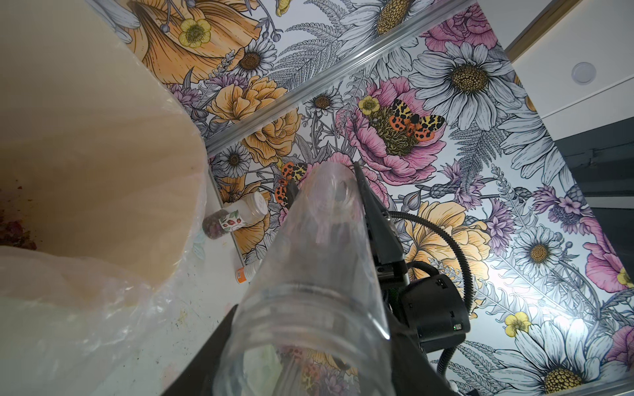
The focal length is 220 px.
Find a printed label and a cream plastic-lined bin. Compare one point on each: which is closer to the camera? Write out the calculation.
Printed label: at (232, 221), depth ≈ 57.4 cm
Cream plastic-lined bin: at (104, 158), depth ≈ 24.1 cm
Compare the depths: 24.1 < 57.4
Answer: cream plastic-lined bin
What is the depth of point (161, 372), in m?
0.366
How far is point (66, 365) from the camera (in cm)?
9.6
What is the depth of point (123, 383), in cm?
31.6
